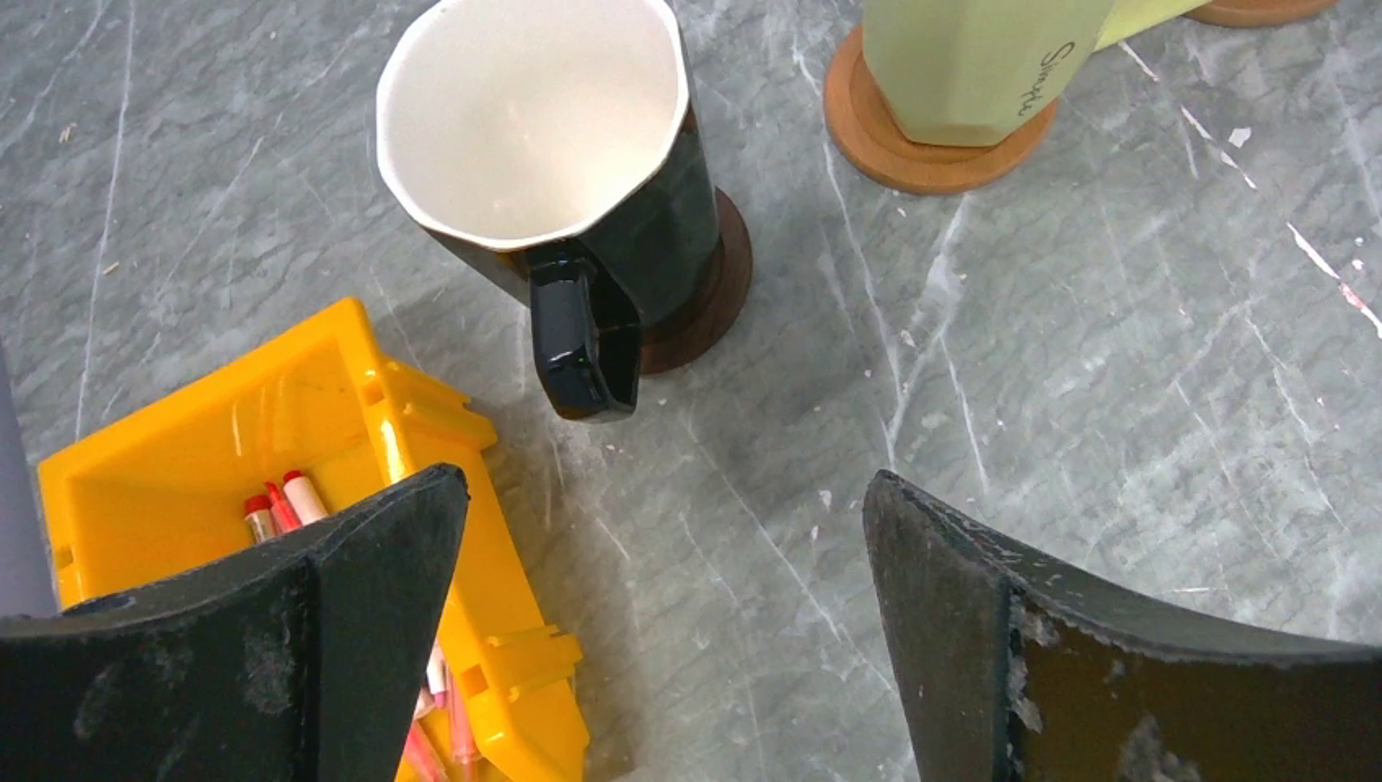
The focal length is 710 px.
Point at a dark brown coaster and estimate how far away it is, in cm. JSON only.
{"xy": [693, 329], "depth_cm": 27.0}
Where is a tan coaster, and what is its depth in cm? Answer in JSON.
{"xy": [923, 170], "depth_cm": 27.1}
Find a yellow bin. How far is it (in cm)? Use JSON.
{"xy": [318, 408], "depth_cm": 25.1}
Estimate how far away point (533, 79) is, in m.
0.206
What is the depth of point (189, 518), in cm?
25.5
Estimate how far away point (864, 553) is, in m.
0.249
